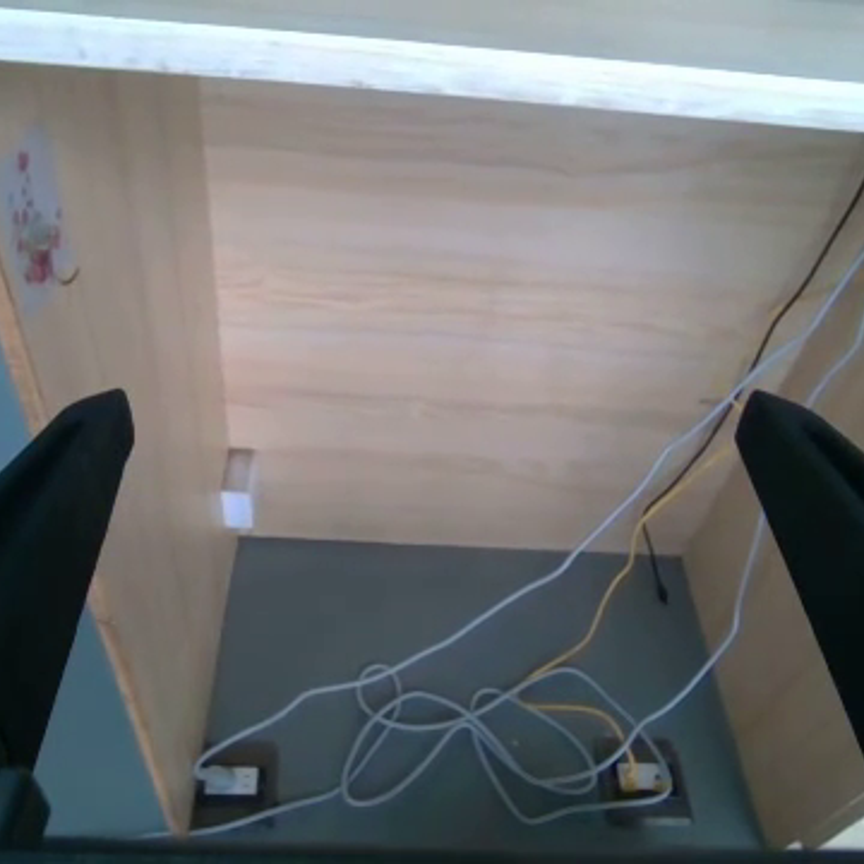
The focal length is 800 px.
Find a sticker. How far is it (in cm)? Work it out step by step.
Pixel: (25, 181)
Endpoints: (14, 151), (47, 301)
Span in the image = √((47 − 14)² + (301 − 151)²) = 154 px
Actual span ≈ 7.7 cm
Depth = focal length × actual span ÷ span in the image = 800 × 7.7 ÷ 154 = 40.0 cm
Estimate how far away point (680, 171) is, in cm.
89.1
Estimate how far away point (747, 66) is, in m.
0.286
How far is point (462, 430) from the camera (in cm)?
118.6
